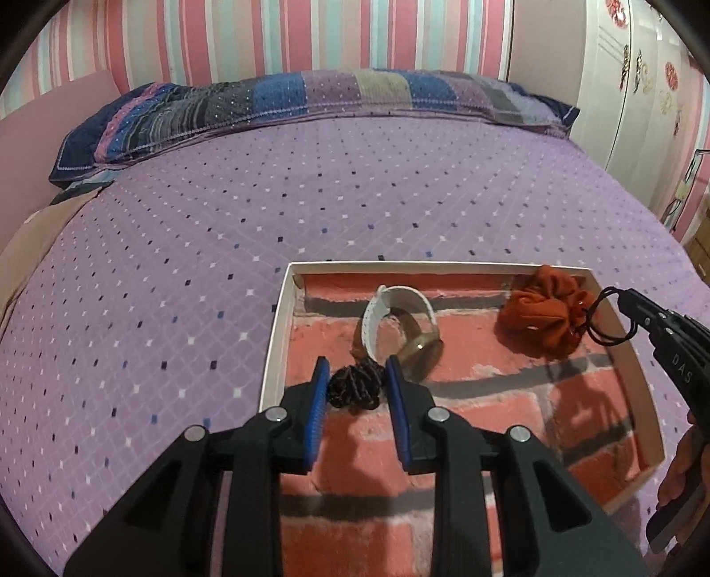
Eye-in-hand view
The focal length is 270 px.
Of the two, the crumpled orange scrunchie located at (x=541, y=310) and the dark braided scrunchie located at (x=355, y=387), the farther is the crumpled orange scrunchie.
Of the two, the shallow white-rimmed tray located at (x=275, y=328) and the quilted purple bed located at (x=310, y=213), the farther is the quilted purple bed.
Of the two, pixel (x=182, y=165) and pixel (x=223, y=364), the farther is pixel (x=182, y=165).
